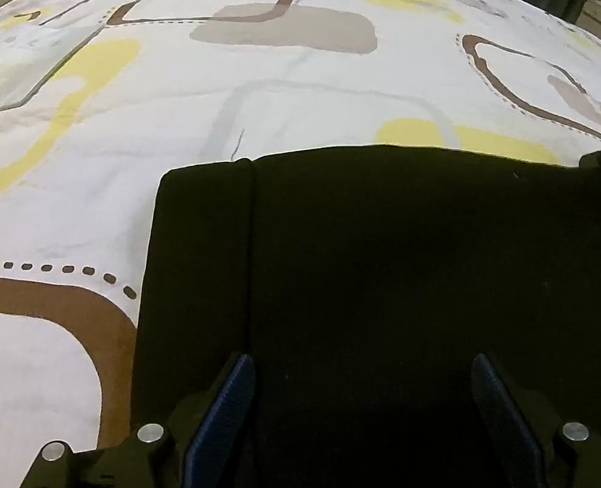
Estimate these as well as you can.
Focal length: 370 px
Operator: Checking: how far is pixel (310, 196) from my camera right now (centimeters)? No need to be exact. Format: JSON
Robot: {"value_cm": 15}
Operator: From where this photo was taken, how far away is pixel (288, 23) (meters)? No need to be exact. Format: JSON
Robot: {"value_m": 0.36}
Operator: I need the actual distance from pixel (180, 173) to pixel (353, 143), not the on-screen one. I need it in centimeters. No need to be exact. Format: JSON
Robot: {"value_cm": 11}
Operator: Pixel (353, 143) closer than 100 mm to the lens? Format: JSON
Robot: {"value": false}
